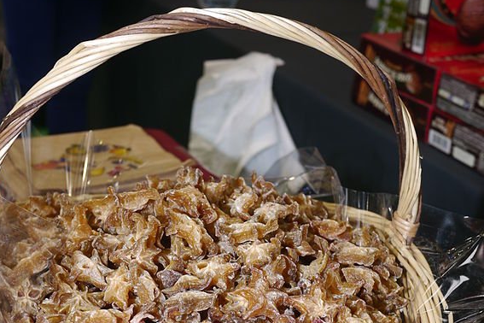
Q1. Which one is more distant from the lens: the white tissue paper or the pile of dried fruit near (x=204, y=315)?
1. the white tissue paper 2. the pile of dried fruit
A1. 1

Q2. Which one is more distant from the lens: the spot at (x=378, y=133) or the spot at (x=346, y=280)?
1. the spot at (x=378, y=133) 2. the spot at (x=346, y=280)
A2. 1

Q3. Which one is more distant from the lens: the spot at (x=446, y=144) or the spot at (x=226, y=159)?
1. the spot at (x=226, y=159) 2. the spot at (x=446, y=144)
A3. 1

Q4. Now find how far the white tissue paper near (x=238, y=117) is from the pile of dried fruit near (x=204, y=315).
1. 0.76 m 2. 0.40 m
A4. 1

